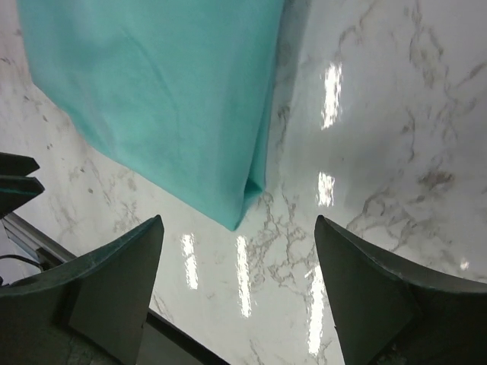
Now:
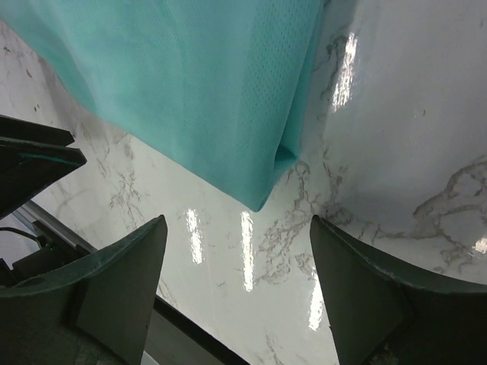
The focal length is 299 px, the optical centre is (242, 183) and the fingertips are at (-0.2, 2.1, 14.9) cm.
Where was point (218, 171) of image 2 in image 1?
[202, 200]
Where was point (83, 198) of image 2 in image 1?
[88, 225]
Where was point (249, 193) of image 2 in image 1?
[226, 216]
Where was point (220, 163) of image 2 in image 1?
[204, 194]
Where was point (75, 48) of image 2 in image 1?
[94, 106]
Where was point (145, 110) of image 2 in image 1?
[148, 154]
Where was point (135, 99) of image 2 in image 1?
[139, 145]
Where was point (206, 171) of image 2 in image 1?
[194, 200]
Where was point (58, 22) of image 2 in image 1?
[81, 88]
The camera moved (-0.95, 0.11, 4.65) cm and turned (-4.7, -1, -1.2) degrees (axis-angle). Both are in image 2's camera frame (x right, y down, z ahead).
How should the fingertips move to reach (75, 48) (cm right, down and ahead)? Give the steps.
Same point in image 1: (94, 106)
Lens distortion: small
Without the rotation = (94, 106) rotated by (4.7, 1, 1.2) degrees = (99, 77)
Parallax in y = 77 - 48 = 29 px
Pixels from centre = 77 - 183 = -106 px
Depth = (focal length * move down - pixels from centre * move ahead) / parallax = (299 * 0.11 - (-106) * 4.65) / 29 = (32.89 - (-492.9)) / 29 = 525.79 / 29 = 18.1 cm
Right of the camera ~ -10.2 cm
Down from the camera ~ -8.3 cm
From the fingertips = (right, down, depth) - fingertips = (-10.2, -8.3, 18.1) - (-0.2, 2.1, 14.9) = (-10.0, -10.4, 3.2) cm
Between the fingers? no
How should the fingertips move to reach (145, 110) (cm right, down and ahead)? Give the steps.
Same point in image 1: (148, 154)
Lens distortion: small
Without the rotation = (148, 154) rotated by (4.7, 1, 1.2) degrees = (154, 127)
Parallax in y = 127 - 110 = 17 px
Pixels from centre = 127 - 183 = -56 px
Depth = (focal length * move down - pixels from centre * move ahead) / parallax = (299 * 0.11 - (-56) * 4.65) / 17 = (32.89 - (-260.4)) / 17 = 293.29 / 17 = 17.3 cm
Right of the camera = (x - centre x) * depth / focal length = (145 - 242) * 17.3 / 299 = -5.6 cm
Down from the camera = (y - centre y) * depth / focal length = (110 - 183) * 17.3 / 299 = -4.2 cm
From the fingertips = (right, down, depth) - fingertips = (-5.6, -4.2, 17.3) - (-0.2, 2.1, 14.9) = (-5.4, -6.3, 2.4) cm
Between the fingers? no
